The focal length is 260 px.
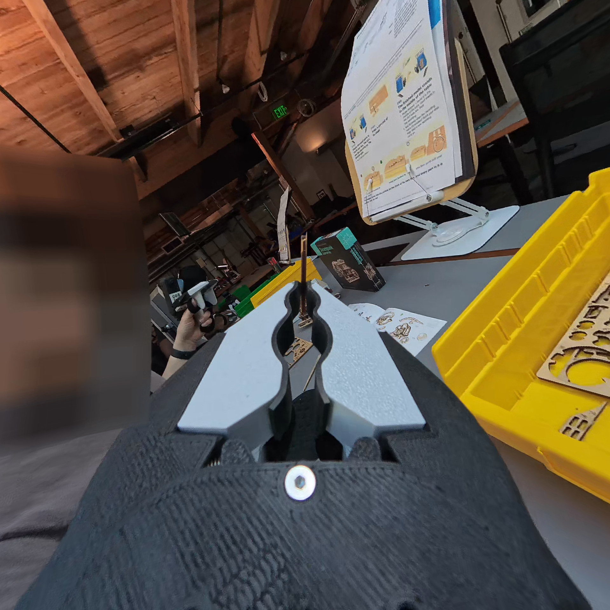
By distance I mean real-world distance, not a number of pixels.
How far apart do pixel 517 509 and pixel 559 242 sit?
0.319 metres

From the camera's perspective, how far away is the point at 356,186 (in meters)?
0.685

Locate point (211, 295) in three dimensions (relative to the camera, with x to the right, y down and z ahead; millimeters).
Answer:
(-264, -26, 725)

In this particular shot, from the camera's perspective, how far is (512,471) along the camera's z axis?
0.205 m

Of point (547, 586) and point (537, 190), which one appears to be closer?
point (547, 586)

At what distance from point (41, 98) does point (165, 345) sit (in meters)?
3.193

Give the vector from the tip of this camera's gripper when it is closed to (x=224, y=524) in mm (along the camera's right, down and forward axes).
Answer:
(-13, 52, -108)

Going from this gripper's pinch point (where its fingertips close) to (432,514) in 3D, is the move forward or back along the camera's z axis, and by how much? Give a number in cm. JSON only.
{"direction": "back", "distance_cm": 10.7}

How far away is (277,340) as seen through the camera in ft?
0.309

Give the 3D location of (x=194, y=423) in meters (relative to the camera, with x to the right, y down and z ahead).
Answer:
(-0.028, 0.030, 0.065)

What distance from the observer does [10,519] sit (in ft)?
0.864

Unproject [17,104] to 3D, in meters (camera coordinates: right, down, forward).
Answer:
(-2.764, -1.927, 2.462)

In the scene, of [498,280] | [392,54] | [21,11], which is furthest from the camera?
[21,11]

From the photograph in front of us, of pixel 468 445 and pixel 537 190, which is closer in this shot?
pixel 468 445

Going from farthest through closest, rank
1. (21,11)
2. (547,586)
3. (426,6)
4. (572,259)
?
(21,11), (426,6), (572,259), (547,586)

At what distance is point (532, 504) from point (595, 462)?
68mm

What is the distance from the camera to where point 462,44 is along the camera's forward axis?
3459 millimetres

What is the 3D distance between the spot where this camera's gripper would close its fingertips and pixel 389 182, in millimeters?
522

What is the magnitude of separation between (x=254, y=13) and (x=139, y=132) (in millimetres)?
2231

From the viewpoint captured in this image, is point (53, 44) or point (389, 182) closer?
point (389, 182)

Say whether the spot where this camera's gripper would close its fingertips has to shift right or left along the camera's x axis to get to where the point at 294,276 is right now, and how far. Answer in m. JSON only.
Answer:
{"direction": "left", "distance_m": 0.040}

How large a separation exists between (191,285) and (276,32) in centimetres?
502.6

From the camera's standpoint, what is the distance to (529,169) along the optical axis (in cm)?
252.4

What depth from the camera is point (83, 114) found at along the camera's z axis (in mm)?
3101

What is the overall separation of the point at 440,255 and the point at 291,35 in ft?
19.730

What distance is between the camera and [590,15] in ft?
2.307

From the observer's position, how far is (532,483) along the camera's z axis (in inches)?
7.59
